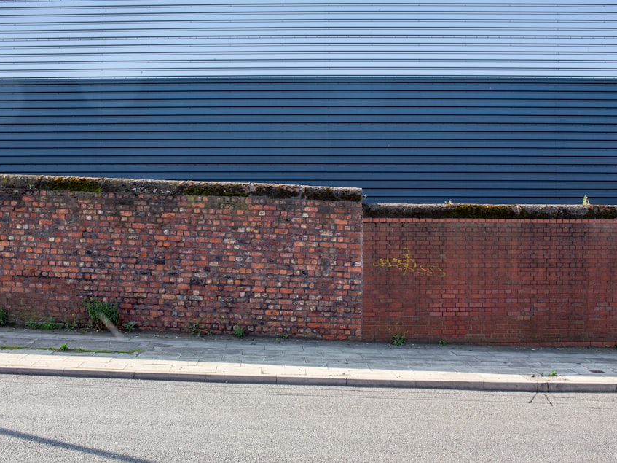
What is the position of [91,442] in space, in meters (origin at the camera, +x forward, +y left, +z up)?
(4.02, 1.75, -1.69)

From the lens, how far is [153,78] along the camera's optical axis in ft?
38.3

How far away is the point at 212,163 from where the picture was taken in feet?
37.7

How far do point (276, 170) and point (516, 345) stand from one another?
19.9ft

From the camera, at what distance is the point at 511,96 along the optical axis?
39.1ft

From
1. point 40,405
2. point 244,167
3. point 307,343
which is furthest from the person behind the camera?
point 244,167

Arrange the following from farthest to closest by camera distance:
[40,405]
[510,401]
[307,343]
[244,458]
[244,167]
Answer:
[244,167] > [307,343] > [510,401] > [40,405] > [244,458]

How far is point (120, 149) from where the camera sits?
11.5 m

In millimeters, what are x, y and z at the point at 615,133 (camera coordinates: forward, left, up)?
(12015, -7097, 2274)

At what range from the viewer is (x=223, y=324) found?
847cm

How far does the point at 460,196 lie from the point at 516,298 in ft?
10.7

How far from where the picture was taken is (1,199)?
8278 millimetres

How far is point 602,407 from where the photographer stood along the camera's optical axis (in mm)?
5954

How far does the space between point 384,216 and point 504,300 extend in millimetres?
2555

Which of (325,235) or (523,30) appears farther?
(523,30)

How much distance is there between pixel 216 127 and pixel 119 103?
2338mm

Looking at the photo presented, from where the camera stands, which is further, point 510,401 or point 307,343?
point 307,343

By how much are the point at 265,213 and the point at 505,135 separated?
6.49m

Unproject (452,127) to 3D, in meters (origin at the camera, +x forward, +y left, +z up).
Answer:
(11.78, -3.30, 2.37)

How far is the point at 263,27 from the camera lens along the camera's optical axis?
1180 centimetres

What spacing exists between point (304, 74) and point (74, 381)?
8397 mm

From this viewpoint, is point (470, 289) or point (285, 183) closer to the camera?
point (470, 289)

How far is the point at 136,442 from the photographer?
4.07 meters
